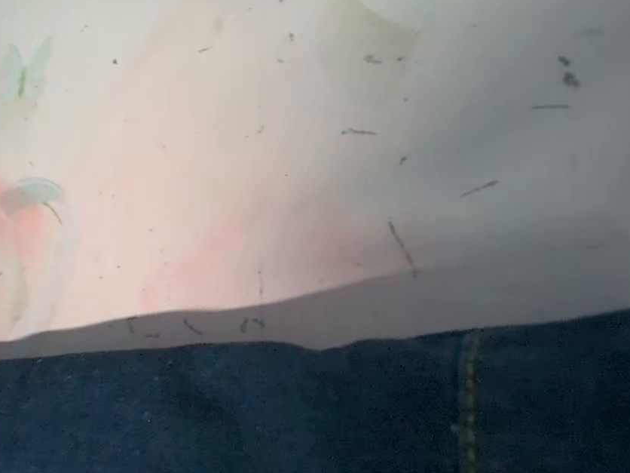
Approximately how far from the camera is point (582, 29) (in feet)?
0.483

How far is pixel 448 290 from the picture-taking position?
0.148 m

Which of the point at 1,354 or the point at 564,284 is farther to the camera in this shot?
the point at 1,354

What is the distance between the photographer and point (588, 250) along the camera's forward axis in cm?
13.8

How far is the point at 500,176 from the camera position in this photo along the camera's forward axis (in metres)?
0.149

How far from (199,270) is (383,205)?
7.0cm

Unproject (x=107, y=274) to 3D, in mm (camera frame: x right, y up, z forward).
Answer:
(-88, -16, 202)

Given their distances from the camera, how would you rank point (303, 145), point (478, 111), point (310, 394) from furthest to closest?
point (303, 145), point (478, 111), point (310, 394)

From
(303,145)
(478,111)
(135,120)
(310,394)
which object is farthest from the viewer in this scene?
(135,120)

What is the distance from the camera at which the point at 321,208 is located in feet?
0.552

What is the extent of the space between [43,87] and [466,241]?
0.213 meters

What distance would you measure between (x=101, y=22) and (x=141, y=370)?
0.516 ft

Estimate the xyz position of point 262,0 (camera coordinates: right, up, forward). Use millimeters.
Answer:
(-21, 81, 193)

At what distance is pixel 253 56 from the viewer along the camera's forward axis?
0.190 m

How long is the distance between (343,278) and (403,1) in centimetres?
8.3

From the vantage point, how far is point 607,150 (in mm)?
140

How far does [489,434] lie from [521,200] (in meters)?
0.061

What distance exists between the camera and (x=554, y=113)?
0.479ft

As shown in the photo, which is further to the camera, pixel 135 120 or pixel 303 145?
pixel 135 120

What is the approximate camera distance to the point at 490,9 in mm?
158

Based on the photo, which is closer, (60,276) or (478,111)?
(478,111)

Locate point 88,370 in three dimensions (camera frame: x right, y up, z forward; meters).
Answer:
(-0.083, -0.046, 0.174)

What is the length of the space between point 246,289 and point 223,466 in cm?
5.7
